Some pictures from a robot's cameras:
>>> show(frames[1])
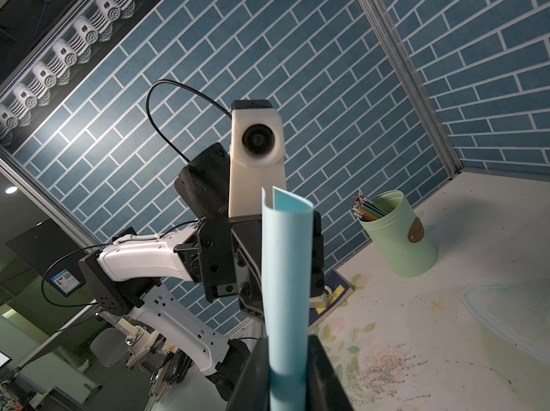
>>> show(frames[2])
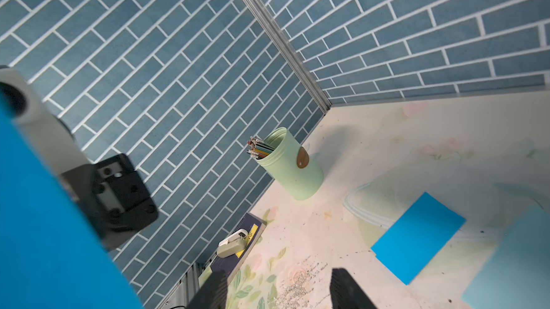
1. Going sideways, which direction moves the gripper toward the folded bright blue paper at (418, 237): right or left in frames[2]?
right
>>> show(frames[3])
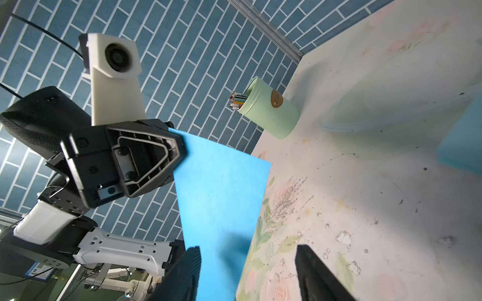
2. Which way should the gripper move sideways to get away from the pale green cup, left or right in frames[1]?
left
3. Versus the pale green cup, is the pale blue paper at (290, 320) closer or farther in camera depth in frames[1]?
closer
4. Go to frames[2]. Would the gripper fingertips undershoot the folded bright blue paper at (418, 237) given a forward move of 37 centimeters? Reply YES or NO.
NO
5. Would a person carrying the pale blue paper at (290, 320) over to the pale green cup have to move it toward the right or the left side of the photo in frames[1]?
right
